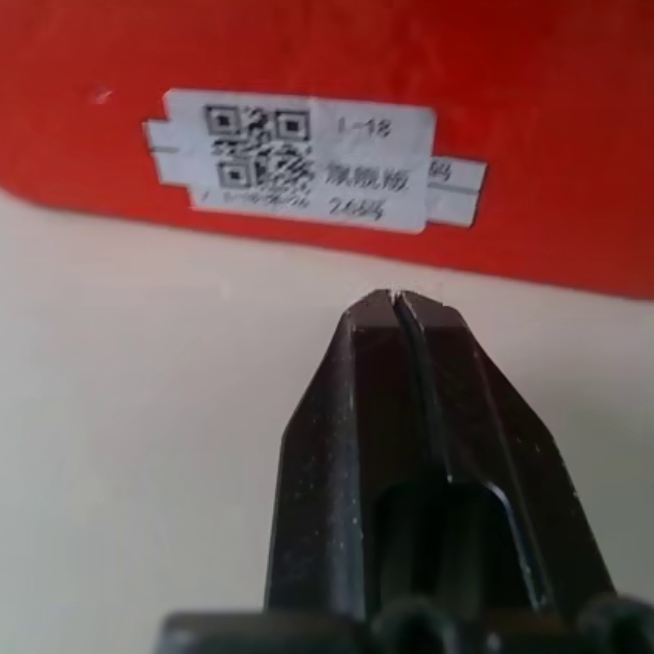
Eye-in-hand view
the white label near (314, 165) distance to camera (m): 0.12
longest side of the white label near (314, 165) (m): 0.07
